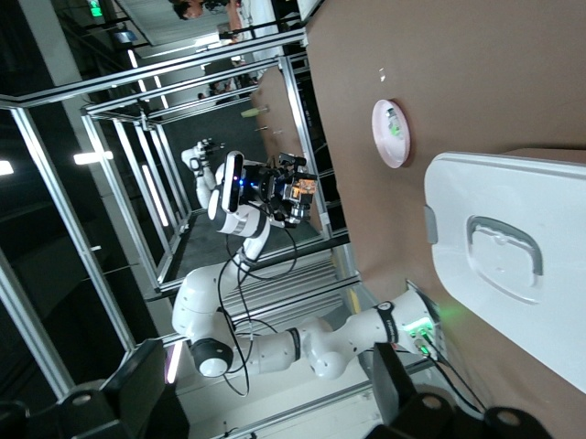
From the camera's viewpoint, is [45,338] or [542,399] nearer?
[542,399]

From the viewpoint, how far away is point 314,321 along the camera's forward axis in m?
1.080

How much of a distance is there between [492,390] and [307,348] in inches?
18.88

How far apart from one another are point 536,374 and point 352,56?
0.930 metres

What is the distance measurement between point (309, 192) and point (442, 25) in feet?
1.279

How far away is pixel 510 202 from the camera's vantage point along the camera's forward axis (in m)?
0.388

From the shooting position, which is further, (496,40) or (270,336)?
(270,336)

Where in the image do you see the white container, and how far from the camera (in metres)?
(514,247), 0.402 metres

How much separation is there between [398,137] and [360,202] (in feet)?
1.747

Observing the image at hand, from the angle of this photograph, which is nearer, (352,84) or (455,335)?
(455,335)

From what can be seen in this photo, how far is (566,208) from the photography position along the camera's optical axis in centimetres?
32.0

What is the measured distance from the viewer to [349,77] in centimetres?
114.7

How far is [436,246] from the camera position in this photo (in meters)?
0.577

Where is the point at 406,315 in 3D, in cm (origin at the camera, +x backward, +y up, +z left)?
(-105.2, -28.3, -33.3)

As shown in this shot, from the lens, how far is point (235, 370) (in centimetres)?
91.0

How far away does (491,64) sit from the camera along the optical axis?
21.86 inches

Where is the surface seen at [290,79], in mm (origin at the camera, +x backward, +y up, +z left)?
(-2141, 860, 28)

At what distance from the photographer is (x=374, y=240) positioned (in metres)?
1.402
